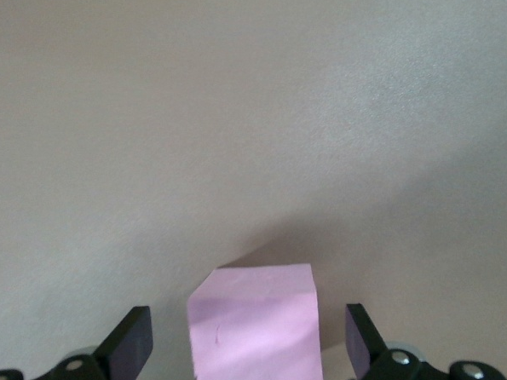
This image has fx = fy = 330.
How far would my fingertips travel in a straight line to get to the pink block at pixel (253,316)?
0.3 inches.
